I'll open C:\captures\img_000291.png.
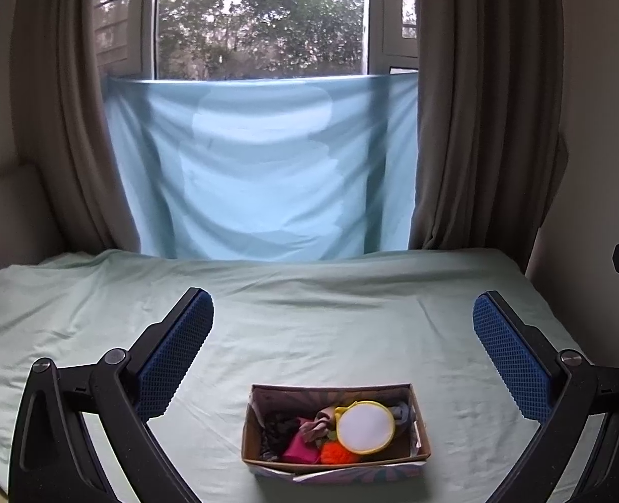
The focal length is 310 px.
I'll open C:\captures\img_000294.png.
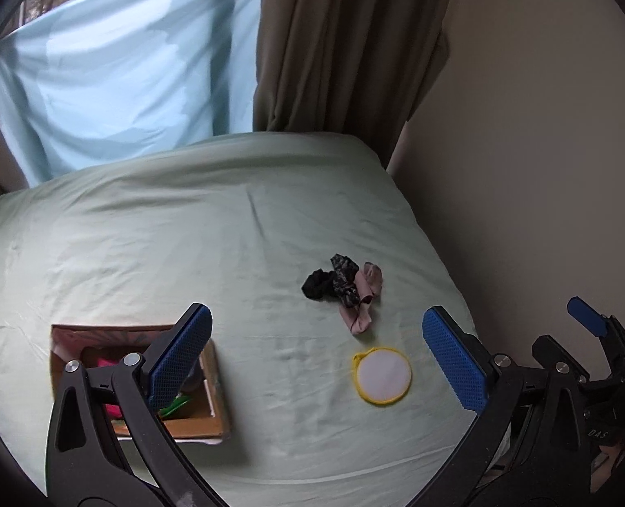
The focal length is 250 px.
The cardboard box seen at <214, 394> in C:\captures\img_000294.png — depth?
304 millimetres
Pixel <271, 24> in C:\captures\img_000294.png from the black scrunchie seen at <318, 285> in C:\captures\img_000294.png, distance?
629 millimetres
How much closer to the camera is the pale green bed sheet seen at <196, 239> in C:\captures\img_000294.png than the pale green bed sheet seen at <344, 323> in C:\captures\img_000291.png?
326 millimetres
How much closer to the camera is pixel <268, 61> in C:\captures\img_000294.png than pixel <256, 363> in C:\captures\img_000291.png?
215 millimetres
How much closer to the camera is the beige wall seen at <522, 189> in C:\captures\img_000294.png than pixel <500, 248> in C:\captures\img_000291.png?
661 millimetres
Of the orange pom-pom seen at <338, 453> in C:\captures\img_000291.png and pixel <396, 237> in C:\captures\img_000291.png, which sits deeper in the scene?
pixel <396, 237> in C:\captures\img_000291.png
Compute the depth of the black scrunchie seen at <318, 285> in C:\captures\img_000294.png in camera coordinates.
470 millimetres
